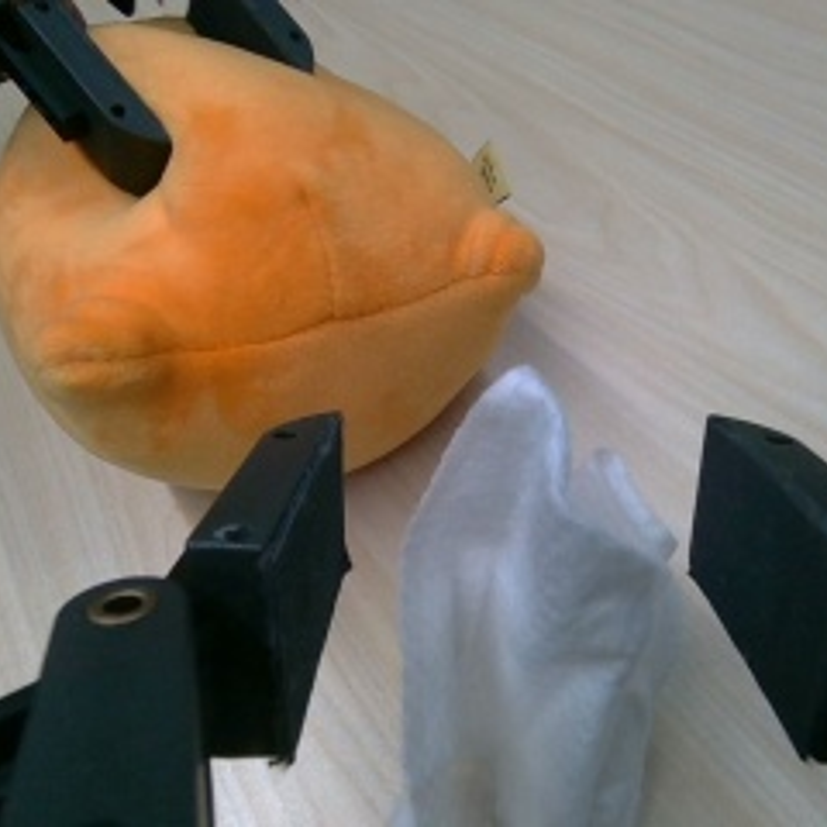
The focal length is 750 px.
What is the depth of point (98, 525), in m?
0.214
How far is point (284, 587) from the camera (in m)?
0.071
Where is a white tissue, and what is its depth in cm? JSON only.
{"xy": [542, 597], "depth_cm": 11.2}
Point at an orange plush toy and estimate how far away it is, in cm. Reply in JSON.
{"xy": [284, 291], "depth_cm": 15.6}
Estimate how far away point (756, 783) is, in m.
0.151
